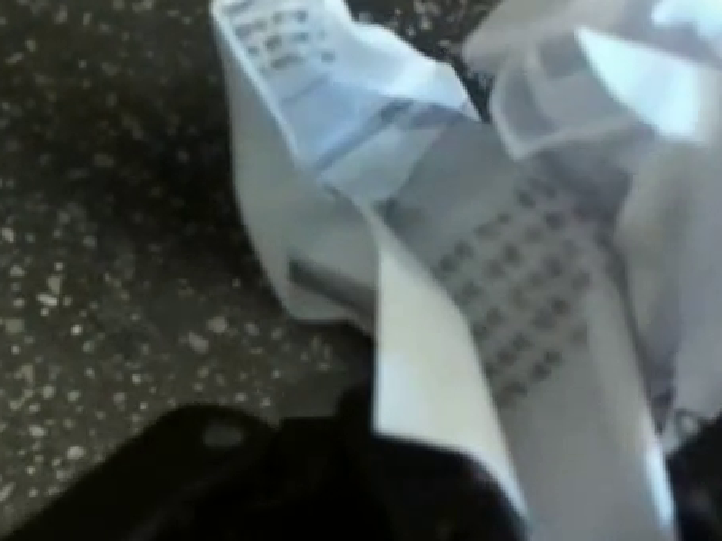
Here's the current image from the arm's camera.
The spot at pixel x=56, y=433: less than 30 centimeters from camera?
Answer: yep
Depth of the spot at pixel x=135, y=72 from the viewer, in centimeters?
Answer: 16.7
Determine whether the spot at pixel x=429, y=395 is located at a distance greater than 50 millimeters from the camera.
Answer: yep
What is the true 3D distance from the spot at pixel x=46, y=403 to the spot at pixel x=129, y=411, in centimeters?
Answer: 1.3
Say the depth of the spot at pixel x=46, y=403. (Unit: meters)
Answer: 0.184
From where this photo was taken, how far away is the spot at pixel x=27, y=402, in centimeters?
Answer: 18.4
